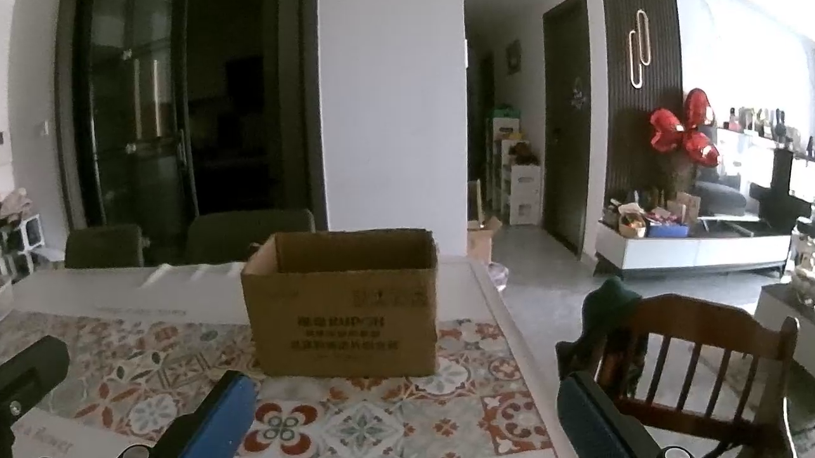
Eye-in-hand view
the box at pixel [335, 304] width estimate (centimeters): 22.5
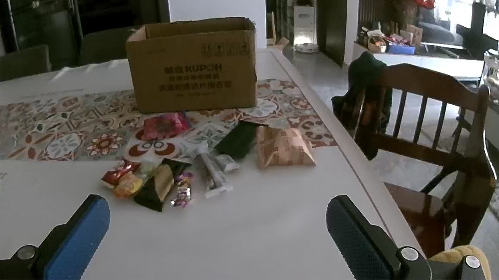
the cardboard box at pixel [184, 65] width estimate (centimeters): 22.3
